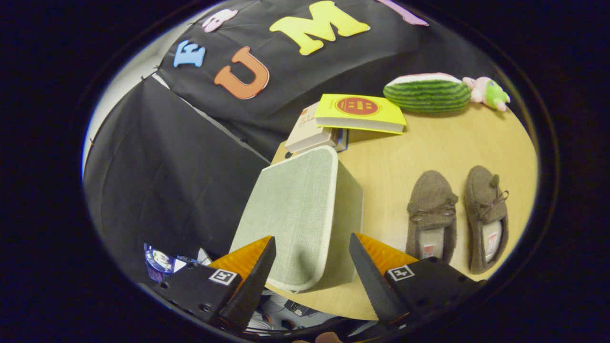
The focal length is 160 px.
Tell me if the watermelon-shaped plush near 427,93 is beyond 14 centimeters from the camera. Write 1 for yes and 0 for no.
1
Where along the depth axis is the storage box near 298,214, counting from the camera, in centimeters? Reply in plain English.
The distance between the lens and the storage box near 298,214 is 20.3 centimeters.
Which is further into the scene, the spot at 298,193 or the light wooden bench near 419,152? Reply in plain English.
Depth comparison of the spot at 298,193 and the light wooden bench near 419,152: the farther is the light wooden bench near 419,152.
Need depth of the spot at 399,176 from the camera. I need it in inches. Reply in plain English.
Along the camera's viewing axis, the spot at 399,176 is 13.0 inches out.
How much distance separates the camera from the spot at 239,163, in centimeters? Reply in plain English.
The spot at 239,163 is at a depth of 104.5 centimeters.
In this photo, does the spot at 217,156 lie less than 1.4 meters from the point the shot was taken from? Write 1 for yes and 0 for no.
1
